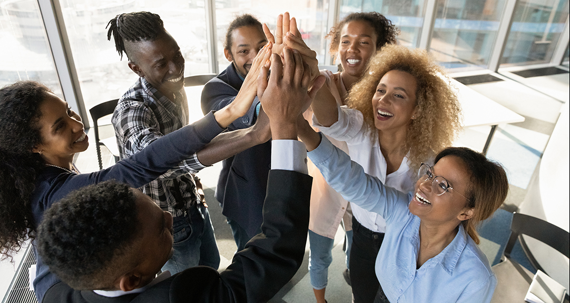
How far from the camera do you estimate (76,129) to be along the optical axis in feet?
4.01

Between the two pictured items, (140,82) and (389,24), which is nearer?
(140,82)

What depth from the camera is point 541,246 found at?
2.76m

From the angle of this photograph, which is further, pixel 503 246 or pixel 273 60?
pixel 503 246

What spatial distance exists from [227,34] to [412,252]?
1.46 metres

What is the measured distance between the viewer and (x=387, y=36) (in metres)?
2.33

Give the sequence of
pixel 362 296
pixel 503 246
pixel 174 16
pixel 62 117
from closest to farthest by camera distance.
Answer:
1. pixel 62 117
2. pixel 362 296
3. pixel 503 246
4. pixel 174 16

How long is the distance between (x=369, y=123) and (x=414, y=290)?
840mm

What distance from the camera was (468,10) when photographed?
22.8ft

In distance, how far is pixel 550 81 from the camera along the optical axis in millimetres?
7031

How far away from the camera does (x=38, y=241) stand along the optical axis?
0.80 meters

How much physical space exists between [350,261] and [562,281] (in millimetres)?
1970

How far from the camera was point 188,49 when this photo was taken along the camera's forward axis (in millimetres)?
5207

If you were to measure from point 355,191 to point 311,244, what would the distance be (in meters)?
0.89

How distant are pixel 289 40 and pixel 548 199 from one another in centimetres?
281

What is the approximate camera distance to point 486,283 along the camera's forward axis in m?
1.21

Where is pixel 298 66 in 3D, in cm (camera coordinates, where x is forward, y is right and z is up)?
(103, 4, 26)

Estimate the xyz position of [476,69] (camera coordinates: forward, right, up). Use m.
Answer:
(7.46, 4.23, 1.80)

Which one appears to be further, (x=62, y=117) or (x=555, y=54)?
(x=555, y=54)

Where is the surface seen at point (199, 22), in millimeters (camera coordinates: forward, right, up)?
(5188, -1307, 1983)

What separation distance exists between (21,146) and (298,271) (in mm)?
2108

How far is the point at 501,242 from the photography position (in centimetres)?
307

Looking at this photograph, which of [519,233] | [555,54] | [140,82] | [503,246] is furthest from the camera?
[555,54]
